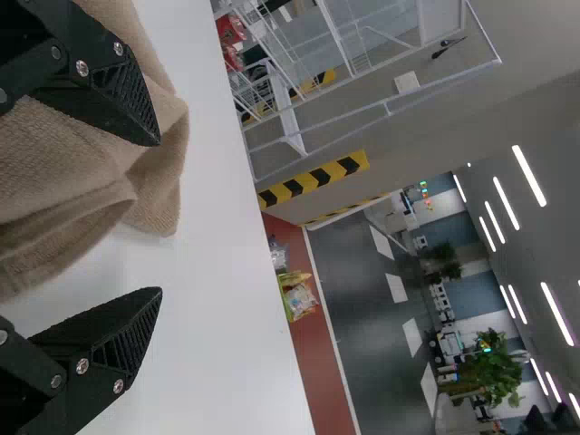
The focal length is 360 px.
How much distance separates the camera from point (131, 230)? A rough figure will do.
~10 inches
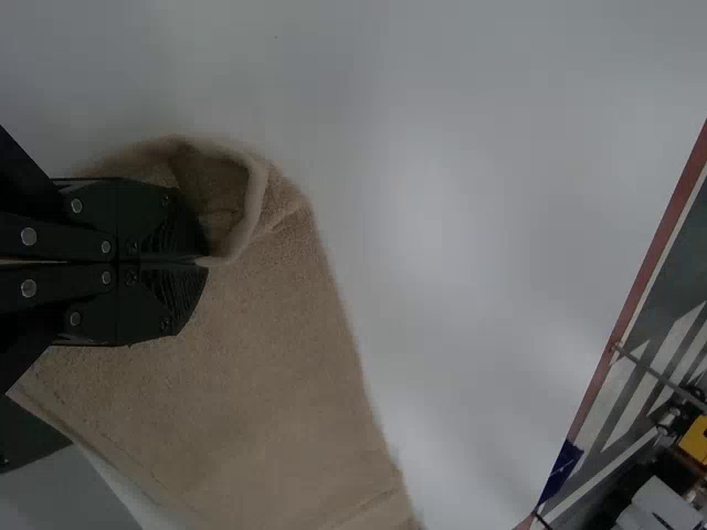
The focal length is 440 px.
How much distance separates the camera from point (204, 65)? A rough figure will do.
~7 inches
